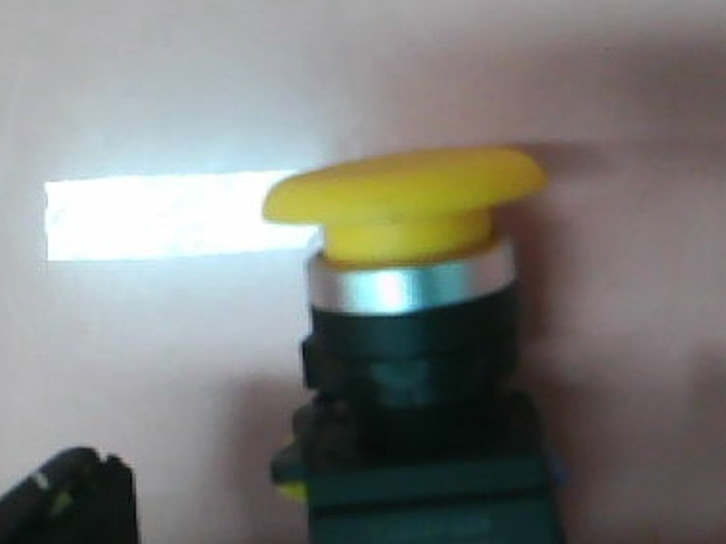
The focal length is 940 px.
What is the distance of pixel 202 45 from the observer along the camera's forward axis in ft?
0.50

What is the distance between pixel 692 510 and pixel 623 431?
0.02m

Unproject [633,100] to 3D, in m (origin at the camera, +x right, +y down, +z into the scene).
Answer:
(0.043, -0.027, 0.147)

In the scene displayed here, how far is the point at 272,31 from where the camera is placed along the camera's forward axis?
0.15 meters

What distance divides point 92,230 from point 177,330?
0.02 meters

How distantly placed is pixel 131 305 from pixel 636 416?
84mm

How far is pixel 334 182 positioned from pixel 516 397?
4.1cm

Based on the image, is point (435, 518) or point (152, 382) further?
point (152, 382)

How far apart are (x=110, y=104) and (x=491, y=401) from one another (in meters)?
0.08

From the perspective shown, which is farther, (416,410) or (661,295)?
(661,295)

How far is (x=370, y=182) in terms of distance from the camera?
0.12 meters

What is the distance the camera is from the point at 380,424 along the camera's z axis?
0.12m

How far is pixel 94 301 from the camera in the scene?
157mm

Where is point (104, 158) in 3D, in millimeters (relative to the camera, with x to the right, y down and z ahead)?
(-42, -18, 155)

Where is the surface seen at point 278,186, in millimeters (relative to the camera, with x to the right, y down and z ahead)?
(-11, -11, 126)

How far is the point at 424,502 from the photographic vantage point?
0.406ft

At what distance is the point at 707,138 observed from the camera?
0.481 feet

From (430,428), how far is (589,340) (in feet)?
0.13

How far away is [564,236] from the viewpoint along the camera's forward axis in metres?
0.15

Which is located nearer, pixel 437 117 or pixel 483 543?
pixel 483 543

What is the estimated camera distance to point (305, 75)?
15.1 centimetres
